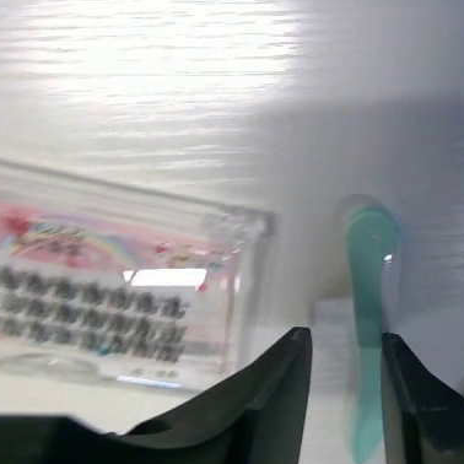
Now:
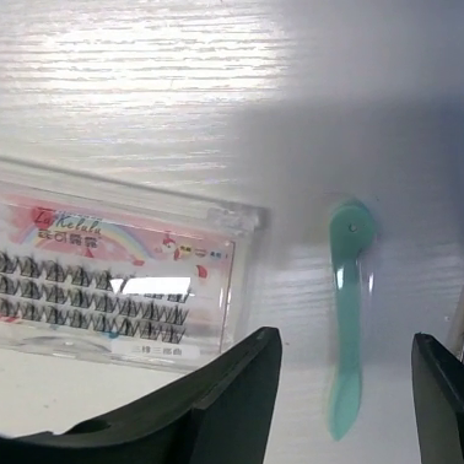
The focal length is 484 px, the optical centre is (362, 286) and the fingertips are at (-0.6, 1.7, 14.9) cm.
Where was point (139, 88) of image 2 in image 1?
[121, 72]
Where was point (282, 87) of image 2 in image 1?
[292, 70]
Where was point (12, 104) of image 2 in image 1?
out of view
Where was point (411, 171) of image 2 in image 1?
[444, 171]
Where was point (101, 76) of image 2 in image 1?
[77, 58]
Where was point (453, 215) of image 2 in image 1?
out of view
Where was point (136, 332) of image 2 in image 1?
[128, 350]
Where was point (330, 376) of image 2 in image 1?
[350, 398]
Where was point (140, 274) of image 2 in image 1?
[130, 286]
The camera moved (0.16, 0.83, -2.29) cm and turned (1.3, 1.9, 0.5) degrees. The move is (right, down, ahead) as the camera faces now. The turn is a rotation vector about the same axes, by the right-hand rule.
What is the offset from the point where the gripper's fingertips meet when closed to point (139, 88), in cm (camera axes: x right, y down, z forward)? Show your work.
Match in image 1: (121, 72)
Lens distortion: small
Corrected for the turn = (121, 72) rotated by (-1.3, -1.9, -0.5) degrees = (101, 84)
Disparity in x = 101 − 139 = -38 px
Pixels from centre = 101 − 362 = -261 px
Depth = (focal length × move right − pixels from centre × move ahead) / disparity = (484 × 0.16 − (-261) × (-2.29)) / (-38) = (77.44 − 597.69) / (-38) = -520.25 / (-38) = 13.7 cm
Right of the camera = (x − centre x) × depth / focal length = (139 − 362) × 13.7 / 484 = -6.3 cm
Down from the camera = (y − centre y) × depth / focal length = (88 − 286) × 13.7 / 484 = -5.6 cm
From the fingertips = (right, down, depth) − fingertips = (-6.3, -5.6, 13.7) − (-0.6, 1.7, 14.9) = (-5.7, -7.3, -1.2) cm
Would the fingertips close on that exact spot? no
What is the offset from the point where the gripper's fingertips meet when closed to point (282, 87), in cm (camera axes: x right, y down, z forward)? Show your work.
Match in image 1: (292, 70)
Lens distortion: small
Corrected for the turn = (292, 70) rotated by (-1.3, -1.9, -0.5) degrees = (274, 83)
Disparity in x = 274 − 282 = -8 px, too small to triangulate
Depth ≈ 14.3 cm
Right of the camera = (x − centre x) × depth / focal length = (282 − 362) × 14.3 / 484 = -2.4 cm
Down from the camera = (y − centre y) × depth / focal length = (87 − 286) × 14.3 / 484 = -5.9 cm
From the fingertips = (right, down, depth) − fingertips = (-2.4, -5.9, 14.3) − (-0.6, 1.7, 14.9) = (-1.8, -7.6, -0.6) cm
Would the fingertips close on that exact spot? no
